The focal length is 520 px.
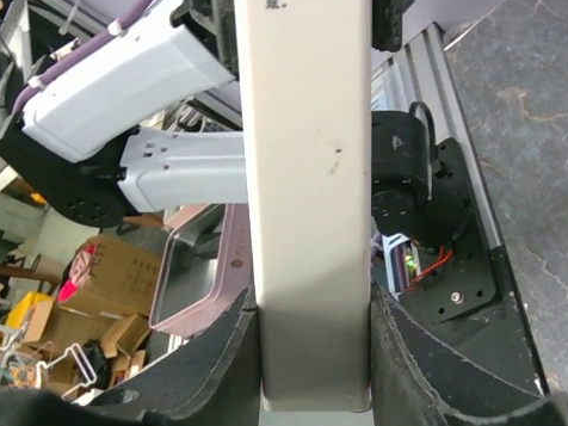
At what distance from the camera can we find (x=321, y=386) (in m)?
0.13

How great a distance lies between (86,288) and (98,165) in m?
2.51

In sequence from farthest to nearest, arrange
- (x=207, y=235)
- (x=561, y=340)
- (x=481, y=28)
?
(x=207, y=235) > (x=481, y=28) > (x=561, y=340)

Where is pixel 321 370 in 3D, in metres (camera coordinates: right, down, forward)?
(0.010, 0.041, 0.131)

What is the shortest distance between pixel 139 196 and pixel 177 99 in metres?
0.12

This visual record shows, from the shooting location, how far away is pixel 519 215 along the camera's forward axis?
0.44m

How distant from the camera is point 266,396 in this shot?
0.13 metres

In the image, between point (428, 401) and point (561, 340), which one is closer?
point (428, 401)

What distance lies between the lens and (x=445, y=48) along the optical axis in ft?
2.10

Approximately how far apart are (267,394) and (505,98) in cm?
47.7

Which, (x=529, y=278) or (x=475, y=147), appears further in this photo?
(x=475, y=147)

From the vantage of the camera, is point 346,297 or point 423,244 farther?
point 423,244

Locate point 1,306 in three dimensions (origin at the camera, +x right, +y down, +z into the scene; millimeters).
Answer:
(-2461, 820, 4645)

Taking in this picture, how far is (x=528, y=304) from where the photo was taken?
400 mm

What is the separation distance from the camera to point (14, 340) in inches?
119.85

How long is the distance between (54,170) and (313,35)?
1.183ft

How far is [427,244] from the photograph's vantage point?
47.3 cm

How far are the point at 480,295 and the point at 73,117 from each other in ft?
1.16

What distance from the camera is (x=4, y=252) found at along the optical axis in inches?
203.10

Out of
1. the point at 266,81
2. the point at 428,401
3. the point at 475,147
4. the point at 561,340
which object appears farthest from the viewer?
the point at 475,147

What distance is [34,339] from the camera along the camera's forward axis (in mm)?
2897

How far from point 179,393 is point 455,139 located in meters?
0.52

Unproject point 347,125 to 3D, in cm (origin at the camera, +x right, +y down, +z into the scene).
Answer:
(1.5, -2.0, 11.7)
